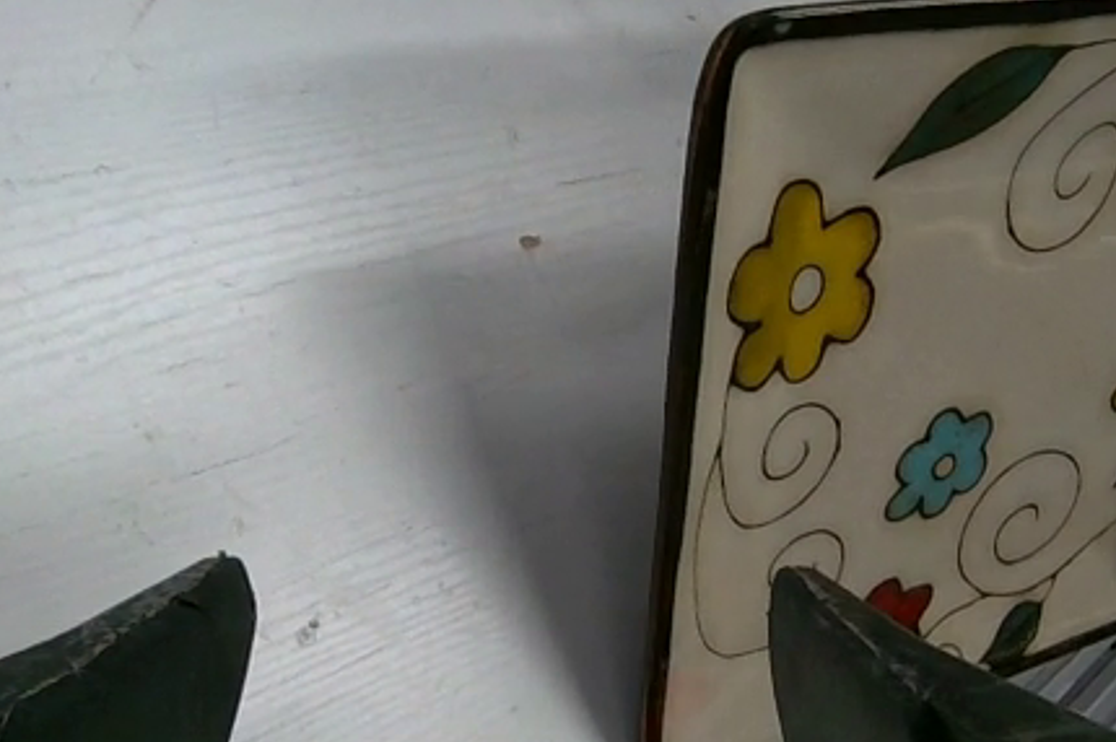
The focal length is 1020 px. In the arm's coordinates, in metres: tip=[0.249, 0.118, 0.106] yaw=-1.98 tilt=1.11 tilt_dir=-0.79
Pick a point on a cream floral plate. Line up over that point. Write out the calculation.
Cream floral plate: pixel (984, 224)
Going straight down, the gripper lands at: (252, 582)
Gap right in the picture ≈ 0.135 m
Gap up in the picture ≈ 0.084 m
Picture right, in the arm's axes = (cos(yaw), sin(yaw)) = (cos(-1.98), sin(-1.98)) = (-0.398, -0.917)
Picture up, in the arm's axes = (-sin(yaw), cos(yaw)) = (0.917, -0.398)
Move = gap right × picture right + gap up × picture up = 0.135 × (-0.398, -0.917) + 0.084 × (0.917, -0.398) = (0.023, -0.157) m
New position = tip + move = (0.249, 0.118) + (0.023, -0.157) = (0.272, -0.039) m
Length of the move = √(0.023² + (-0.157)²) = 0.159 m
Lined up to begin with (within 0.02 m)? 0.159 ≥ 0.02, so no
